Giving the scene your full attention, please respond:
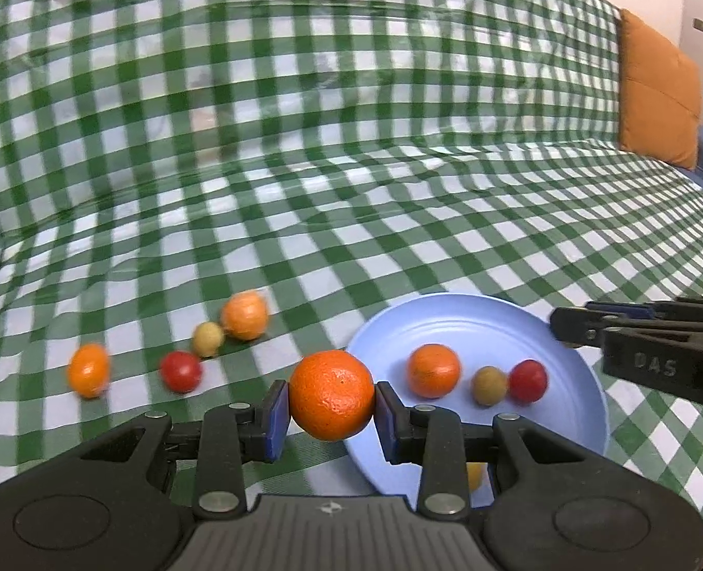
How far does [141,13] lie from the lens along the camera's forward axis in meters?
0.348

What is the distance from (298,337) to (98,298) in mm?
203

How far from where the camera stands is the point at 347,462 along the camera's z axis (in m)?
0.226

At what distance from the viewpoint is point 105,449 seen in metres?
0.068

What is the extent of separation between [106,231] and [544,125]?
2.716 feet

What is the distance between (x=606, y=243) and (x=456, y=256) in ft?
0.791

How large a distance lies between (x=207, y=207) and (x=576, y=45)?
89.2cm

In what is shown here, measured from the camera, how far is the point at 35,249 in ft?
1.223

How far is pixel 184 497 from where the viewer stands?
0.631 ft

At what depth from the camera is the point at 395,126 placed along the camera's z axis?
59.4 centimetres

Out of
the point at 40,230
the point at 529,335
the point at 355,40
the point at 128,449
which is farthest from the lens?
the point at 355,40

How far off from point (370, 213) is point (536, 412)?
289mm

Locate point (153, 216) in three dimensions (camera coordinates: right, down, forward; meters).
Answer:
(-0.244, -0.088, 0.426)

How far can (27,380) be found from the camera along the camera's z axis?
231 millimetres

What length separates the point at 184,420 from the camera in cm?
24.2

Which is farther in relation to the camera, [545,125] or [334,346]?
[545,125]

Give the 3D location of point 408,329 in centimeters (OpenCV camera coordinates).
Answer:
(4.6, 3.5, 30.5)

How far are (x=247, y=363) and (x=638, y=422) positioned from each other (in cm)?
33.2

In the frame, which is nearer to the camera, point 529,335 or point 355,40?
point 529,335

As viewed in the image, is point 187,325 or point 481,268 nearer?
point 187,325

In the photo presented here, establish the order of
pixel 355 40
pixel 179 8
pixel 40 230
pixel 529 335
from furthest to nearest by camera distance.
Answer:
pixel 355 40
pixel 40 230
pixel 179 8
pixel 529 335

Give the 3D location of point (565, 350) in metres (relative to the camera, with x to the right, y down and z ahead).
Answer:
(0.176, 0.052, 0.278)

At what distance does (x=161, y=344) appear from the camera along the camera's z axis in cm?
29.2
